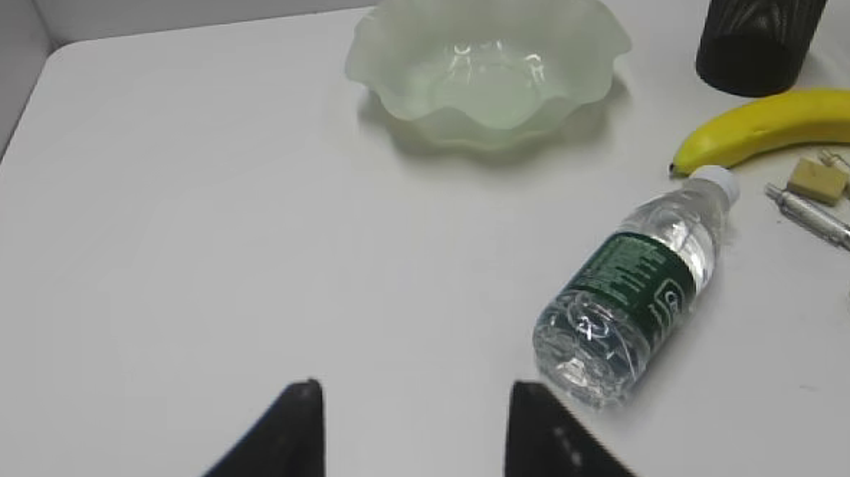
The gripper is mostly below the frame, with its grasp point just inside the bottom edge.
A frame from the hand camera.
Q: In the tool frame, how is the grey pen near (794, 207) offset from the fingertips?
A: Right by 255 millimetres; down by 71 millimetres; forward by 348 millimetres.
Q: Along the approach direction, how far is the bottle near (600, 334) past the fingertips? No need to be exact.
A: Approximately 220 millimetres.
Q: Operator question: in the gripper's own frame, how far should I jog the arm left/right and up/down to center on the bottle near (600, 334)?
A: Right by 99 millimetres; down by 97 millimetres.
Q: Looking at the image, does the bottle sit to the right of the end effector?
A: Yes.
